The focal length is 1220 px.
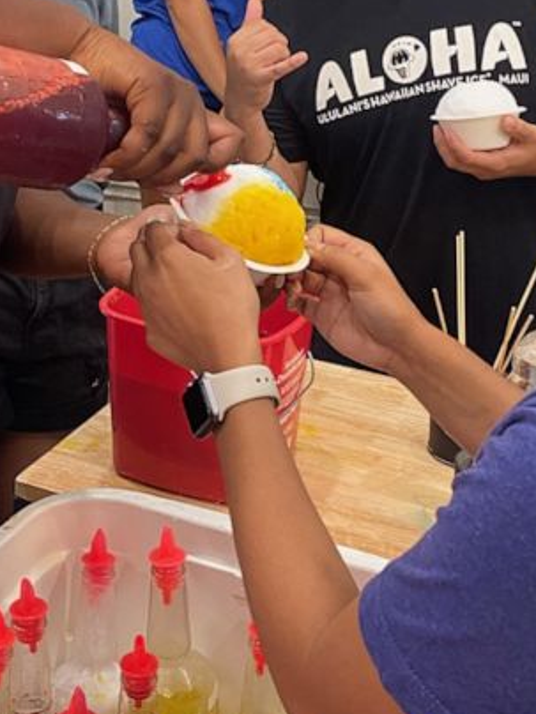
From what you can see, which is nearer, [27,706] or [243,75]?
[27,706]

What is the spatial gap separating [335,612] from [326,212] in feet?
5.51

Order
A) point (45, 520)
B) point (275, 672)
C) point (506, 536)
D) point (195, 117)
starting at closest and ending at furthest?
point (506, 536) < point (275, 672) < point (195, 117) < point (45, 520)

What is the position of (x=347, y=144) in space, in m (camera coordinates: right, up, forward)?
(0.15, 0.40, 2.28)

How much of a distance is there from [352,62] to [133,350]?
3.42 feet

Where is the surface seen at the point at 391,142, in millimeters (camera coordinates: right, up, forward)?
(227, 396, 2245)

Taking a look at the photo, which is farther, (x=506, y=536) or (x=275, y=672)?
(x=275, y=672)

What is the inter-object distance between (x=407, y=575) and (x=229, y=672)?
57cm

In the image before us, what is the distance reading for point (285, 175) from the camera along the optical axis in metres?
2.31

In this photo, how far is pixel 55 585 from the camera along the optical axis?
1.22 metres

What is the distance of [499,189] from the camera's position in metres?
2.22

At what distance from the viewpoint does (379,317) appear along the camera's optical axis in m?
1.26

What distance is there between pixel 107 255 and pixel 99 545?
1.14ft

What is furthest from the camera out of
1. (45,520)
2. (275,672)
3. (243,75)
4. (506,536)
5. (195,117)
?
(243,75)

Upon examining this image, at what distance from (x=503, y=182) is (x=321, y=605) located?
1517 mm

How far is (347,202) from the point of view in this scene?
92.6 inches

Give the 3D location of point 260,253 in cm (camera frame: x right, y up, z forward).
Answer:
(-1, 10, 120)

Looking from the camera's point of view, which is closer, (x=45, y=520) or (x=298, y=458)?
(x=45, y=520)

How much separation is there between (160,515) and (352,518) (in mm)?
277

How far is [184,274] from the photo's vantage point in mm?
1022

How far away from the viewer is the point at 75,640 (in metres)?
1.19

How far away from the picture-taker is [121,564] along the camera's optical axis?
1.26 metres

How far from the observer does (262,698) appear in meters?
1.08
